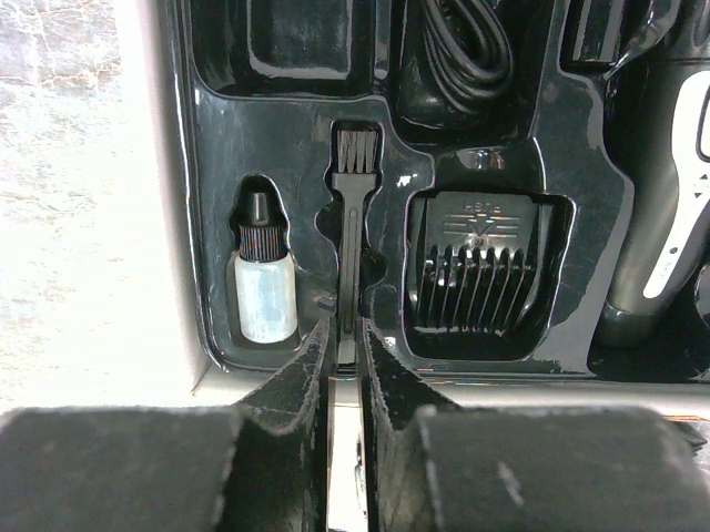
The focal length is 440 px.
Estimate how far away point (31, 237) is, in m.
0.199
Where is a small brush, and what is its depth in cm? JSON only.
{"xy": [356, 176], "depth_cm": 13.4}
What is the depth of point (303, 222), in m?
0.139
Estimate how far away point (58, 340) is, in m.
0.219
